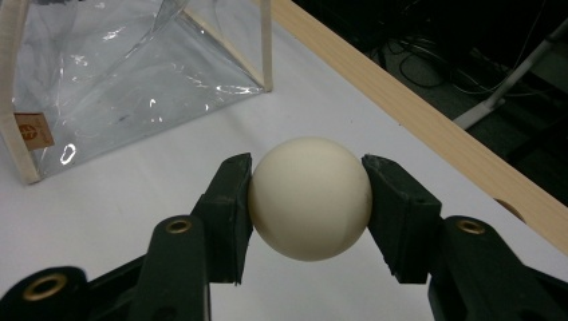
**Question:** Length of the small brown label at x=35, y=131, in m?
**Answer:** 0.030 meters

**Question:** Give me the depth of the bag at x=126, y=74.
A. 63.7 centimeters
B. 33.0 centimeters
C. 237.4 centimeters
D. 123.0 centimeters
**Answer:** B

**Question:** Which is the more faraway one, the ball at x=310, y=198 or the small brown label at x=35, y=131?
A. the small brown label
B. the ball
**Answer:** A

